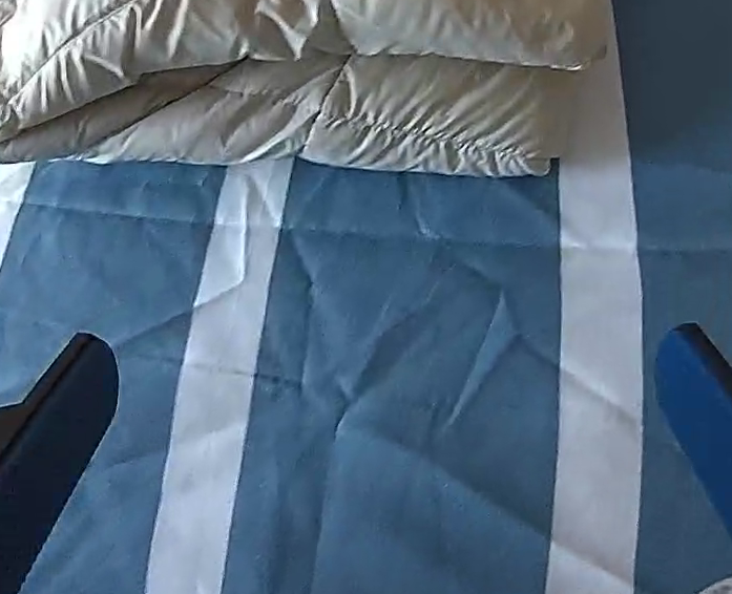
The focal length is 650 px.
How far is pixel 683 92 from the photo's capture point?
0.778ft

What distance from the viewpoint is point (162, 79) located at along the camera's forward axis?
22.3 centimetres

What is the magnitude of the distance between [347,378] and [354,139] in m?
0.09

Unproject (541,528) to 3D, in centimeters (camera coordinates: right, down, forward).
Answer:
(5.5, 7.7, 19.6)

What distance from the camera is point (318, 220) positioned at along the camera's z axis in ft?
0.81

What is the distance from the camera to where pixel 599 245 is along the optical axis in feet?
0.73

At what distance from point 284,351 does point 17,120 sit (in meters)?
0.13

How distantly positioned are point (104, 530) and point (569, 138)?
0.23 m

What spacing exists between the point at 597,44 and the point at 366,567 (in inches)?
7.36

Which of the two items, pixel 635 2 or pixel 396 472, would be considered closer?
pixel 396 472

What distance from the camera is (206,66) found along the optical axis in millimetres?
222

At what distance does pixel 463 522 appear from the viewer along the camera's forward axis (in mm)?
201

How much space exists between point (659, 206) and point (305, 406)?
0.485ft

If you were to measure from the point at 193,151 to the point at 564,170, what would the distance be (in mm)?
143

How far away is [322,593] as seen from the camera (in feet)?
0.66

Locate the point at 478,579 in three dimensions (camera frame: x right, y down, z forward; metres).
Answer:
(0.035, 0.093, 0.194)

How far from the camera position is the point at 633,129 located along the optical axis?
0.24 m

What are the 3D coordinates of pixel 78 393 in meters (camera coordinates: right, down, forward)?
(-0.048, 0.018, 0.101)

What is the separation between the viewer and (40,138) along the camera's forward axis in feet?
0.77

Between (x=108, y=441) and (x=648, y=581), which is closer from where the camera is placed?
(x=648, y=581)

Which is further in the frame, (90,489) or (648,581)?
(90,489)
